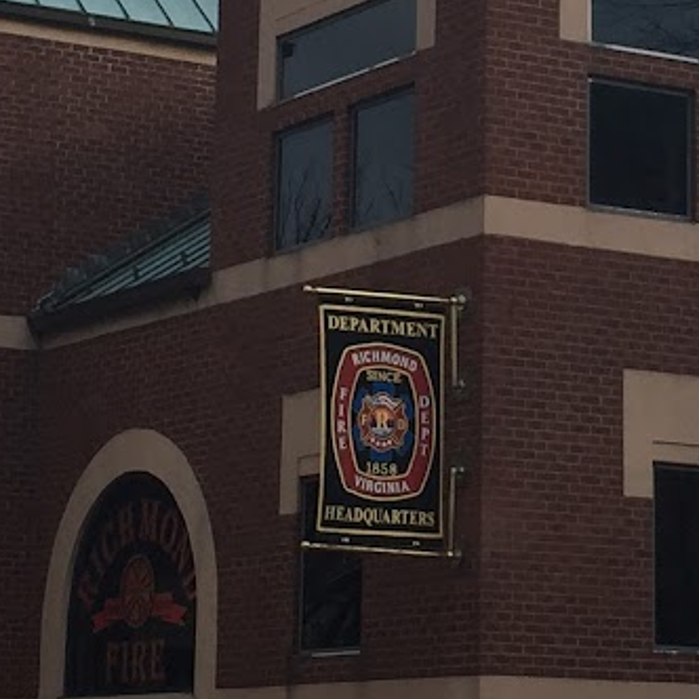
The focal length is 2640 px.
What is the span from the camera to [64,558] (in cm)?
2650

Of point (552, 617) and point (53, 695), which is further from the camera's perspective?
point (53, 695)

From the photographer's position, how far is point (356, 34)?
2300cm

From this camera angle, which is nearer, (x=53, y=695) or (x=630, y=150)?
(x=630, y=150)

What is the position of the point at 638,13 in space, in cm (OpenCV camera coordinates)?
(240, -278, 2172)

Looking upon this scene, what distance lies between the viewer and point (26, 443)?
89.7 feet

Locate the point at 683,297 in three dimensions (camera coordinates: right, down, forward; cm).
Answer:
(272, -42, 2140)

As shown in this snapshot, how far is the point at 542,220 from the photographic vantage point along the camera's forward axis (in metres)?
20.9

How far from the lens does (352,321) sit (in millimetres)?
20325

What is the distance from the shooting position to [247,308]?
23.6 metres

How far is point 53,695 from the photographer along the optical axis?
1039 inches

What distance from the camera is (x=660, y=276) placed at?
2133cm

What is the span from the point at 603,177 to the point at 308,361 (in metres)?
3.15

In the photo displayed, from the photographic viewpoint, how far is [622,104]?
70.7ft

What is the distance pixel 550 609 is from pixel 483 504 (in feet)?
3.20

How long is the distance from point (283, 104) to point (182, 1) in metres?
6.91

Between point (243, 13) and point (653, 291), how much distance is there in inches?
213

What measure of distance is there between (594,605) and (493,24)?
15.3 ft

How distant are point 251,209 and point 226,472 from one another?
2.37 metres

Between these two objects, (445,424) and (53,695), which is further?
(53,695)

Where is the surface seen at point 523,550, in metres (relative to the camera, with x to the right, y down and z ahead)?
(1.34, 1.55, 20.38)
